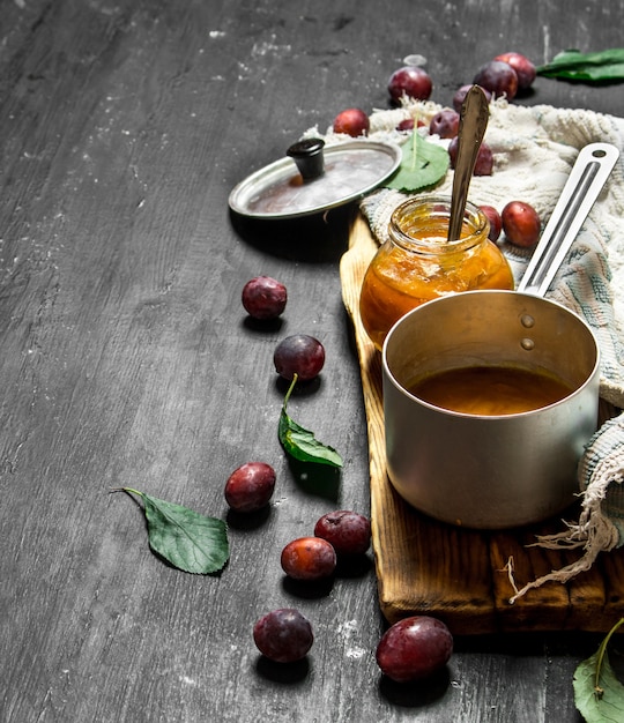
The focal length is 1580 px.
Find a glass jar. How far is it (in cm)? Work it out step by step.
Position in the image: (428, 262)
Edge pixels: (359, 305), (489, 224)
Size in pixels = sqrt((489 - 359)^2 + (305 - 224)^2) = 153 px
True size: about 10.7 cm
Distance = focal length * true size / size in pixels = 1580 * 10.7 / 153 = 110.5 cm
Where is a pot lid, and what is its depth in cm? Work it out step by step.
Position in the image: (314, 178)
Edge pixels: (231, 203), (400, 153)
Size in pixels = sqrt((400 - 231)^2 + (203 - 153)^2) = 176 px
True size: about 15.2 cm
Distance = focal length * true size / size in pixels = 1580 * 15.2 / 176 = 136.5 cm
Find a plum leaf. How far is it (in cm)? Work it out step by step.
Position in the image: (184, 535)
Edge pixels: (121, 490), (224, 564)
Size in pixels = sqrt((224 - 121)^2 + (564 - 490)^2) = 127 px
True size: about 8.2 cm
Distance = focal length * true size / size in pixels = 1580 * 8.2 / 127 = 102.0 cm
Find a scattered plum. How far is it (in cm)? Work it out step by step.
Position in the image: (414, 648)
Edge pixels: (378, 664), (450, 632)
Size in pixels = sqrt((450 - 378)^2 + (664 - 632)^2) = 79 px
True size: about 4.6 cm
Distance = focal length * true size / size in pixels = 1580 * 4.6 / 79 = 92.0 cm
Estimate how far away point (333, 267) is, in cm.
130.5
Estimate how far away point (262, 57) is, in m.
1.691
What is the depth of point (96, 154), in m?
1.518
